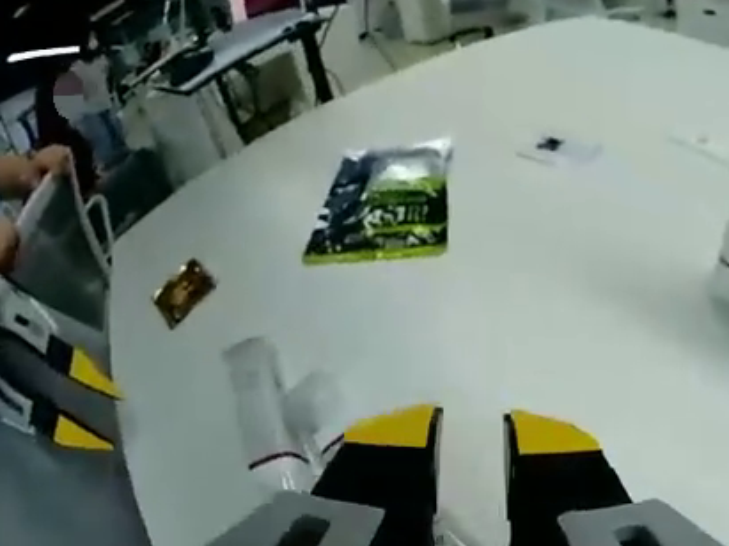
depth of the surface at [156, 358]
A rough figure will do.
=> Around 28 centimeters.
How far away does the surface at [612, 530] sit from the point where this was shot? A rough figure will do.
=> Estimated at 4 centimeters.
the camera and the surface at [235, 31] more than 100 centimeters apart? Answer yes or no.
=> No
